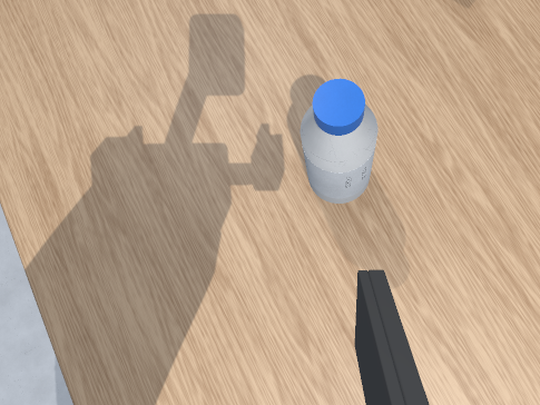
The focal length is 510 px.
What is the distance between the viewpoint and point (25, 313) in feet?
4.450

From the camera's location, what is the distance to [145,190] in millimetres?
432

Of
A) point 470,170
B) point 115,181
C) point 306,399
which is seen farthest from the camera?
point 115,181

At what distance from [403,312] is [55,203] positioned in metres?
0.299

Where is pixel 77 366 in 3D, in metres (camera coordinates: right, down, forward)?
(-0.149, 0.127, 0.399)

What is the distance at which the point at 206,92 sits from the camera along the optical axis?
45.0 cm

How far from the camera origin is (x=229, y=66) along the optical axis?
0.454 m

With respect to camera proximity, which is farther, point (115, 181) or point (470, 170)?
point (115, 181)

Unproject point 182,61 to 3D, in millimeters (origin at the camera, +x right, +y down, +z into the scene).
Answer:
(-78, -125, 461)

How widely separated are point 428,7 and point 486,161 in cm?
14.8

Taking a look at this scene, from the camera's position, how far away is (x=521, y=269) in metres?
0.376

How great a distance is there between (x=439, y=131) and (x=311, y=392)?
0.227 metres

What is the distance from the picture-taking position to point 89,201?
0.436 m

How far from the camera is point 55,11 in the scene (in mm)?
494

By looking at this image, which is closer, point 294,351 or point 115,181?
point 294,351

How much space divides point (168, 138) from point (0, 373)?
117.1cm

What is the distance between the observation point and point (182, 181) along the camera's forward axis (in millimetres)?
430

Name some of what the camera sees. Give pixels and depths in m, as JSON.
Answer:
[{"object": "bottle", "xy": [339, 141], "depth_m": 0.308}]
